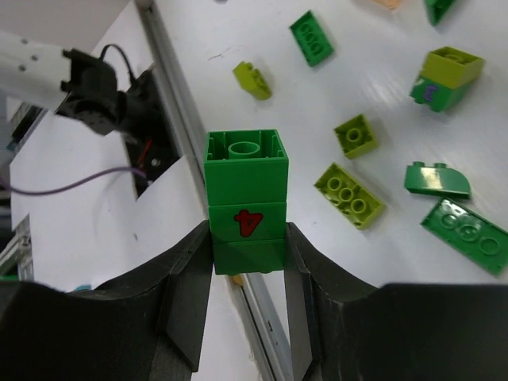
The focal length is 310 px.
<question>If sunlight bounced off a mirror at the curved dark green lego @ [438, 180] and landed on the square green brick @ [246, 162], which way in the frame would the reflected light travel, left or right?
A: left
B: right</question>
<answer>A</answer>
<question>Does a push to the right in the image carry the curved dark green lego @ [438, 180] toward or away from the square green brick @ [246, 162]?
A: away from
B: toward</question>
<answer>A</answer>
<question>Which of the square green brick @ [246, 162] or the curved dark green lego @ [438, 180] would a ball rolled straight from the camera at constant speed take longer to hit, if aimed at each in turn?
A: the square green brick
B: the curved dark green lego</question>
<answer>B</answer>
